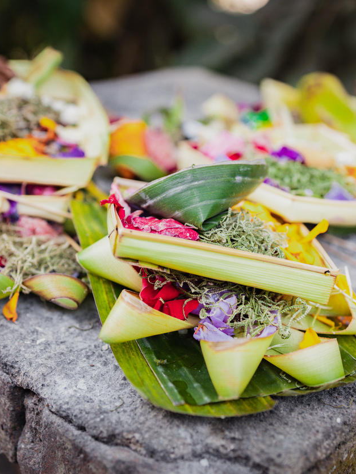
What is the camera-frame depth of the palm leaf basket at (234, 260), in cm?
34.8
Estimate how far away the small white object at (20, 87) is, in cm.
53.0
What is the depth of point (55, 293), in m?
0.397
